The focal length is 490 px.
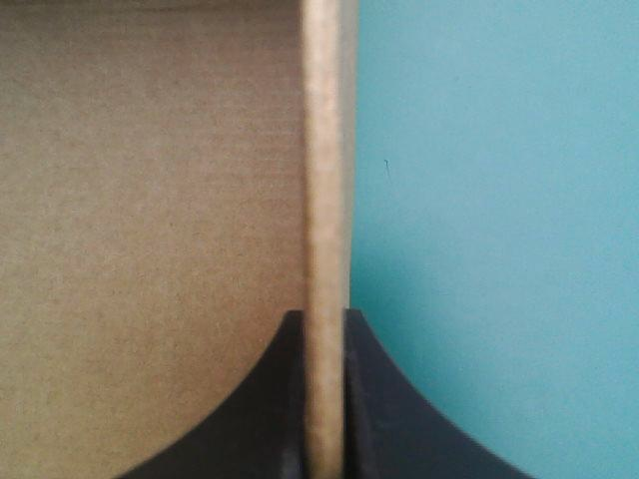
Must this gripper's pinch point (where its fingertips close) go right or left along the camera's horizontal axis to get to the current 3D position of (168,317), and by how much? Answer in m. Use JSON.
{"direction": "left", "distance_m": 0.055}

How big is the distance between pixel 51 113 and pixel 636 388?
0.351 meters

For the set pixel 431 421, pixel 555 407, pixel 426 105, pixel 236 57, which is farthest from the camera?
pixel 426 105

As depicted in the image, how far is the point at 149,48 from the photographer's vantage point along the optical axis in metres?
0.167

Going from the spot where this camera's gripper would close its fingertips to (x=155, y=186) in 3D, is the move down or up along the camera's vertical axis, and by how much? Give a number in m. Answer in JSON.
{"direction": "up", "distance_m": 0.043}

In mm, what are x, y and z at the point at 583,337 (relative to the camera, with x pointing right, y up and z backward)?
(171, -78, -322)

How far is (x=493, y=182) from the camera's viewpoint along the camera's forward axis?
36.0cm

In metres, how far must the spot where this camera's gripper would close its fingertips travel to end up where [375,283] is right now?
0.243

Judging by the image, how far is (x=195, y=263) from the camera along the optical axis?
0.567 feet

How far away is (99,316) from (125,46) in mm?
96

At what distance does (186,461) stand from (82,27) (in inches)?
6.18

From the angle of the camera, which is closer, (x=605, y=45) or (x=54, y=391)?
(x=54, y=391)

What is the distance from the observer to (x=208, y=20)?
163 mm

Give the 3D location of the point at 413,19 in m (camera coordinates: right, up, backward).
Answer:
(0.079, 0.163, -0.410)

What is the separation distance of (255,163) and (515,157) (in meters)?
0.257

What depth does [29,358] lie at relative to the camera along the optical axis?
184 millimetres

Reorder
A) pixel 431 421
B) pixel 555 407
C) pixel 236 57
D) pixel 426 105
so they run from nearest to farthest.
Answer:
1. pixel 431 421
2. pixel 236 57
3. pixel 555 407
4. pixel 426 105

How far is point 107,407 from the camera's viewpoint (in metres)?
0.181

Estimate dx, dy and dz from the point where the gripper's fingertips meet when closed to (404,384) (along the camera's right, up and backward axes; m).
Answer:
(0.014, 0.003, 0.036)

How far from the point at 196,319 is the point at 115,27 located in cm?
10.4

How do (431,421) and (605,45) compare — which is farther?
(605,45)

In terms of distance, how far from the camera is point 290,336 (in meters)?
0.103

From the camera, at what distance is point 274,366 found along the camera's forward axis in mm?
90

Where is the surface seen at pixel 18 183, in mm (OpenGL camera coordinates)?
(-107, 12, -177)

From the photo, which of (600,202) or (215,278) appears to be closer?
(215,278)

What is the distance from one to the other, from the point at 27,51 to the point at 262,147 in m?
0.089

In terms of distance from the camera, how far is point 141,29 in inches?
6.56
